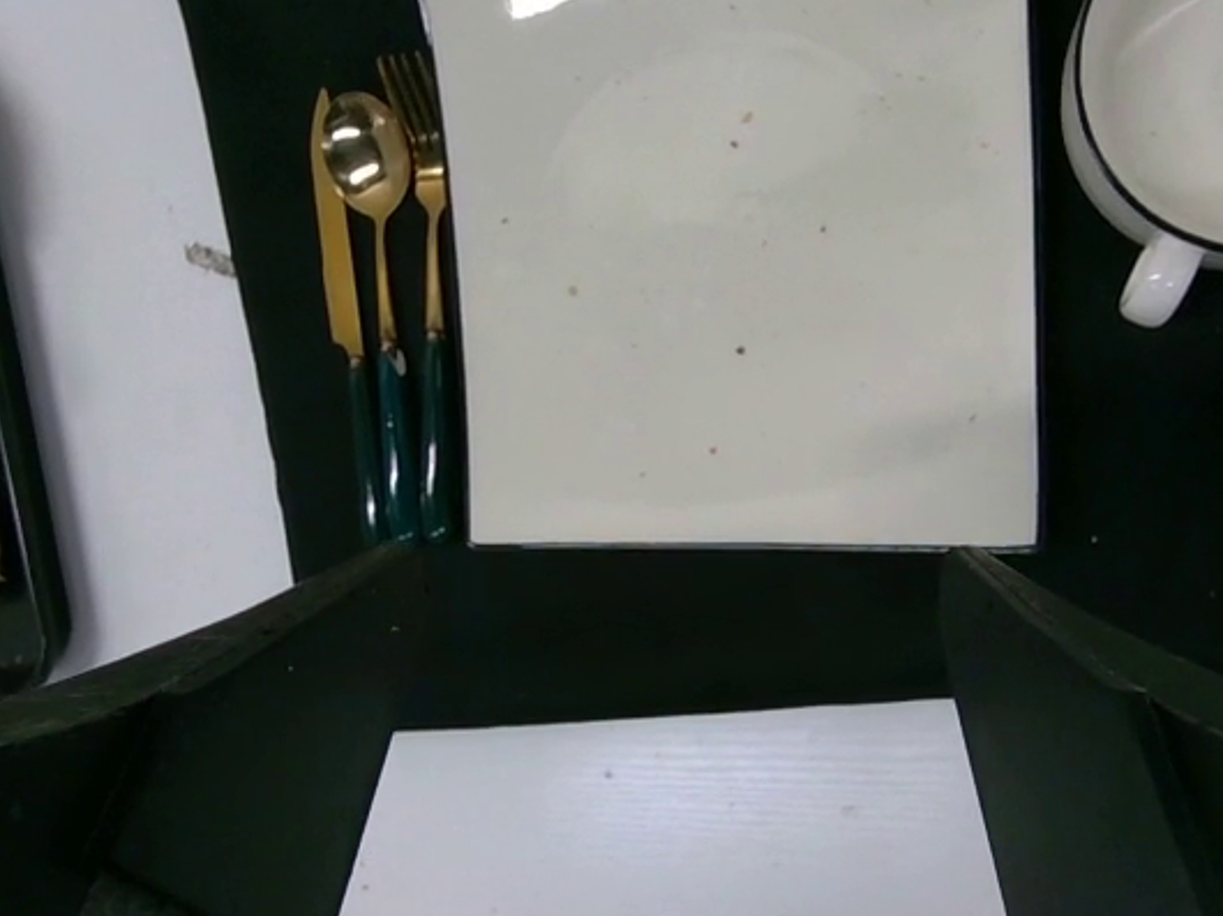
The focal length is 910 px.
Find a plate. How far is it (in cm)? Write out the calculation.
Location: (741, 144)
Opposite edges: (454, 242), (1033, 221)
Apparent size = √((1033 - 454)² + (242 - 221)²) = 579 px
True size ≈ 21.0 cm
Distance = focal length · true size / apparent size = 910 · 21.0 / 579 = 33.0 cm
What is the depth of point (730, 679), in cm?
34.5
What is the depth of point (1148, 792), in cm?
7.5
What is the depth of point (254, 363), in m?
0.407
